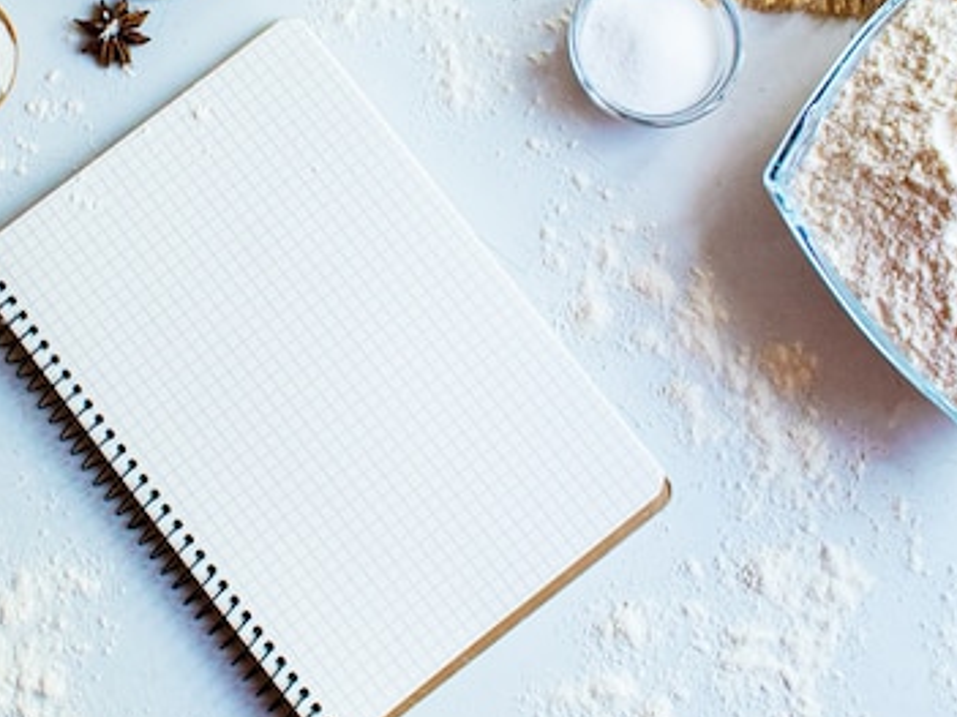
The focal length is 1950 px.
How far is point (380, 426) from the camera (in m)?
0.654
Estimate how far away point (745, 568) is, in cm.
65.4
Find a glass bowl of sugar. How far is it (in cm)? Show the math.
Pixel: (655, 42)
Endpoints: (571, 31), (740, 50)
Apparent size = sqrt((740 - 571)**2 + (50 - 31)**2) = 170 px
Real size ~ 5.7 cm
Distance = focal length * real size / apparent size = 1950 * 5.7 / 170 = 65.4 cm
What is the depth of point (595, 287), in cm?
66.3
